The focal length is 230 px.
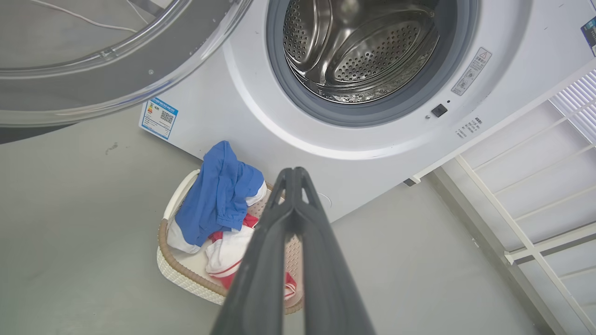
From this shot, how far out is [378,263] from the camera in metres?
0.822

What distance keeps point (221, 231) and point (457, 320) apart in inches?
40.69

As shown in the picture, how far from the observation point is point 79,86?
21.0 cm

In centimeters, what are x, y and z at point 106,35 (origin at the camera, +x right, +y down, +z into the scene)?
(-61.7, -41.2, 71.8)

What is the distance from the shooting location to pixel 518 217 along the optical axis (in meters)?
1.525

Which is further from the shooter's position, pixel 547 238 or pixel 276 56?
pixel 547 238

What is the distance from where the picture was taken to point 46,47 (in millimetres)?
572

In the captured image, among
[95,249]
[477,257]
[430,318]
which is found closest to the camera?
[95,249]

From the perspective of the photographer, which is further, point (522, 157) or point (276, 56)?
point (522, 157)

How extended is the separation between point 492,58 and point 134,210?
0.739 meters

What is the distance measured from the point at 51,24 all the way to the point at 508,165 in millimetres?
2414

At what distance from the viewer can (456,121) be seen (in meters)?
0.445

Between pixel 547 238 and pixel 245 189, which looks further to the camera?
pixel 547 238

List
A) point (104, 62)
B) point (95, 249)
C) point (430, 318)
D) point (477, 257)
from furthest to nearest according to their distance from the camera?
point (477, 257) > point (430, 318) > point (95, 249) > point (104, 62)

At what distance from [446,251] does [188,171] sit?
1.280 meters

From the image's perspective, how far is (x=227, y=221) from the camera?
0.464 m

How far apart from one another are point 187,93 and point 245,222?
1.016ft

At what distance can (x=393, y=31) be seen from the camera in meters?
0.702

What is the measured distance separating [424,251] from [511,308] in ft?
2.529

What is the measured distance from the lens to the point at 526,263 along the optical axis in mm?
1566

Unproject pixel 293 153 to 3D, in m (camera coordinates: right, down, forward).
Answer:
(-0.006, -0.019, 0.549)

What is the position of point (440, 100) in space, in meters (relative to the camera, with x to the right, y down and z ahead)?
(0.282, -0.119, 0.438)

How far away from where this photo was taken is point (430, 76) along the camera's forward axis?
1.363 feet
